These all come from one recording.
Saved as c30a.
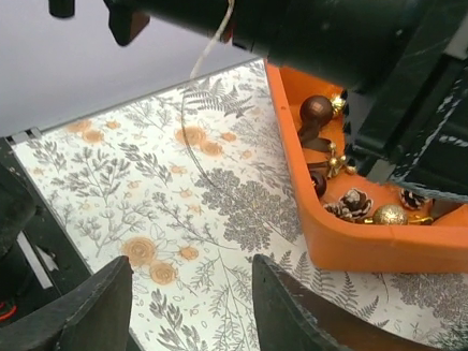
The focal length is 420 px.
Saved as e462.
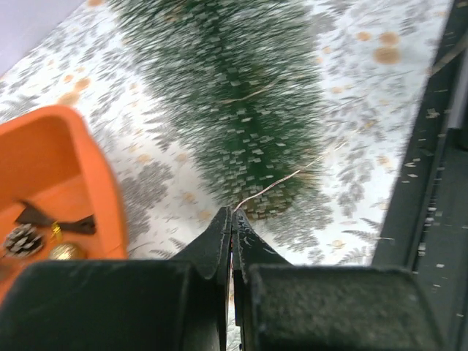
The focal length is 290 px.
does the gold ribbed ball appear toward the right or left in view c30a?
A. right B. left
A
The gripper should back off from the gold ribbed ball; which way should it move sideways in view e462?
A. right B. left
A
